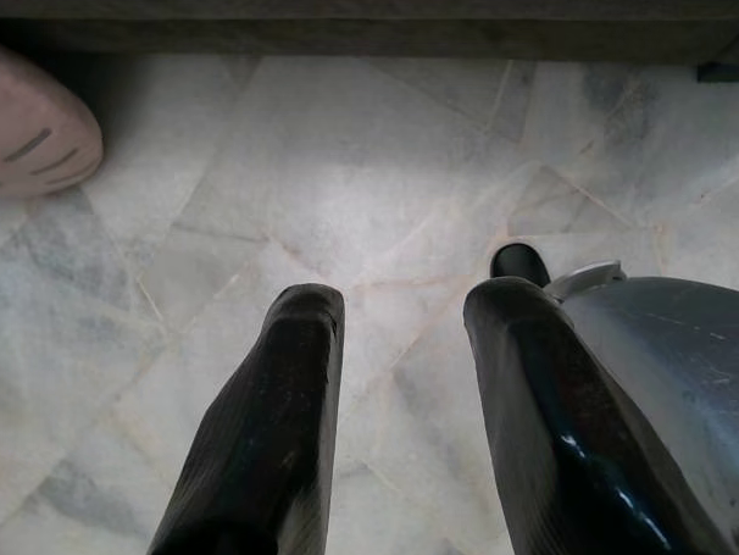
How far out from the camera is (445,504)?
2.175ft

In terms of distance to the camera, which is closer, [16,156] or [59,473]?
[16,156]

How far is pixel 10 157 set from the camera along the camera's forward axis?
0.609m

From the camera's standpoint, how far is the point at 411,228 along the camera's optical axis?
656mm

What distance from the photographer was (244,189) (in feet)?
2.313

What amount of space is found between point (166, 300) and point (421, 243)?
386 mm

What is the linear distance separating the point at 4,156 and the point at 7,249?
0.251m

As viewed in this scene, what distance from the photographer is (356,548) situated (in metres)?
0.689

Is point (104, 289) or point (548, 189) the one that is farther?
point (104, 289)

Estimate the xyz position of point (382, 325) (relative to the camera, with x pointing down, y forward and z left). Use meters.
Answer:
(0.064, 0.668, -0.017)

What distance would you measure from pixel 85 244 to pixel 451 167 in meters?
0.564

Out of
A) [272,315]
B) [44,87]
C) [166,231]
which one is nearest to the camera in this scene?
[272,315]

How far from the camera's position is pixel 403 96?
0.652 m

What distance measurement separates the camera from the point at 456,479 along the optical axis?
25.93 inches

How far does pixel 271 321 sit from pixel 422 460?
0.641 metres

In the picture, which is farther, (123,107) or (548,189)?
(123,107)

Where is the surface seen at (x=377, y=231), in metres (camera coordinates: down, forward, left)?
(-0.062, 0.666, -0.011)

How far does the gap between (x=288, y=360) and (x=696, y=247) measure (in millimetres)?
665

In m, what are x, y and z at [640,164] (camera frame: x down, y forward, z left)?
(-0.139, 0.600, -0.333)

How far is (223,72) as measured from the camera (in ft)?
2.329

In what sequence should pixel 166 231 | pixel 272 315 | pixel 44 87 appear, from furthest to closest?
pixel 166 231 > pixel 44 87 > pixel 272 315

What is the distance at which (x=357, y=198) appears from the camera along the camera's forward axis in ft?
2.198

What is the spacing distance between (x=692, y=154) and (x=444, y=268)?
1.074 feet
